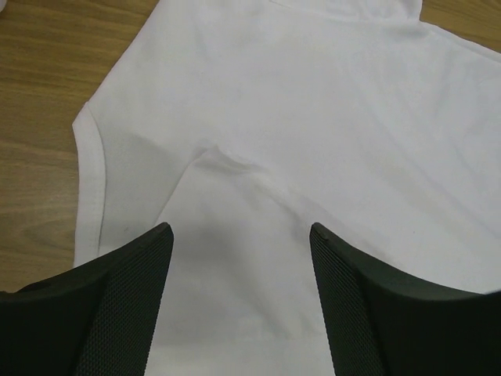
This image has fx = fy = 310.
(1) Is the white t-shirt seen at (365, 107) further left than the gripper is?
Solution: no
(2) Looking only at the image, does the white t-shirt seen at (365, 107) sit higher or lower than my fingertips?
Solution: higher
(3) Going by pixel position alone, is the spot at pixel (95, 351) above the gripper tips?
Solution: no
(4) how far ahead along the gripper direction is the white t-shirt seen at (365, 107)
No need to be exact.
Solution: approx. 123 mm
